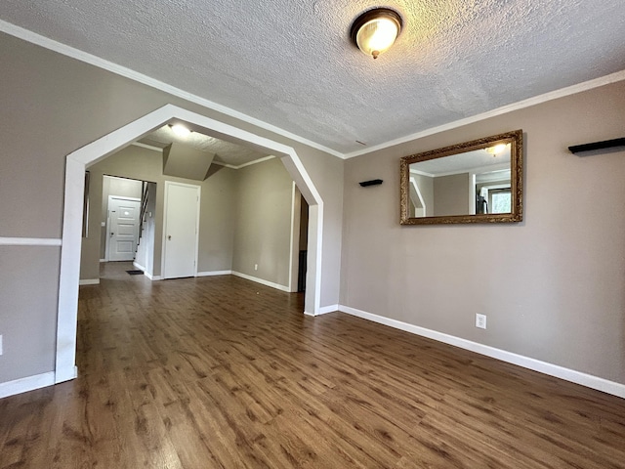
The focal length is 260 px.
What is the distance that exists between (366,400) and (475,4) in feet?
7.93

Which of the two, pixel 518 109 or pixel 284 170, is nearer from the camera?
pixel 518 109

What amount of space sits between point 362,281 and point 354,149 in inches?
73.9

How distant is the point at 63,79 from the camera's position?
5.92 ft

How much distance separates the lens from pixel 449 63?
1.83 metres

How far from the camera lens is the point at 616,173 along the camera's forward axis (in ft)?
6.17

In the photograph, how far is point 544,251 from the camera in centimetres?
216

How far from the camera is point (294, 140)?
3.26 meters

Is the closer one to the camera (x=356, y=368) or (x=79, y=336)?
(x=356, y=368)

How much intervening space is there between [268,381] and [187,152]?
4.70 meters

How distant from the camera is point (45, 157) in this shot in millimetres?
1743

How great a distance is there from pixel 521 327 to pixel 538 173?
1353 millimetres

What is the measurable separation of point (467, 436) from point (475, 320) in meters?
1.37

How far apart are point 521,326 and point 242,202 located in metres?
5.62

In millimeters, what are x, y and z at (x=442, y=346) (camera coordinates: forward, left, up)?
(2648, -1347, -1155)

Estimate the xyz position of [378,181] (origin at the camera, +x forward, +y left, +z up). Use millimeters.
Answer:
(3367, -866, 699)

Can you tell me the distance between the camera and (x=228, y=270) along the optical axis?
650 cm

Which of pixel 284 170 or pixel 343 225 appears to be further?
pixel 284 170

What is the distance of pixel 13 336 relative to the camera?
65.0 inches

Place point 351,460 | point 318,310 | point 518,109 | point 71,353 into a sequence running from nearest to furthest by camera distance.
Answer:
point 351,460 < point 71,353 < point 518,109 < point 318,310

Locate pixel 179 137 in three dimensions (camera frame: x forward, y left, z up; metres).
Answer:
(4.51, 2.35, 1.71)

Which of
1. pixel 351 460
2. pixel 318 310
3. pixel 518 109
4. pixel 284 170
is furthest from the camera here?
pixel 284 170

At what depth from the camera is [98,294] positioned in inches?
163
